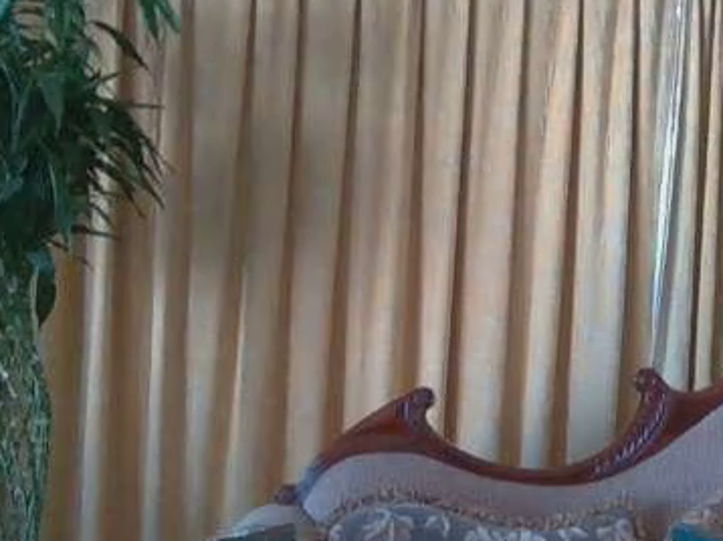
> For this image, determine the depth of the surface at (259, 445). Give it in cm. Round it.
252 centimetres.
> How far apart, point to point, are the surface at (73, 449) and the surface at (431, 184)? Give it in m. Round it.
1.38 metres.
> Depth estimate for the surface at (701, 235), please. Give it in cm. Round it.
241 centimetres.
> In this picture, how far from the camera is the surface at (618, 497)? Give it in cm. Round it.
174 centimetres.
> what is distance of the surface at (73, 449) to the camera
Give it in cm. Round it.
253 centimetres.
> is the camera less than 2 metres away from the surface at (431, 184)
No.
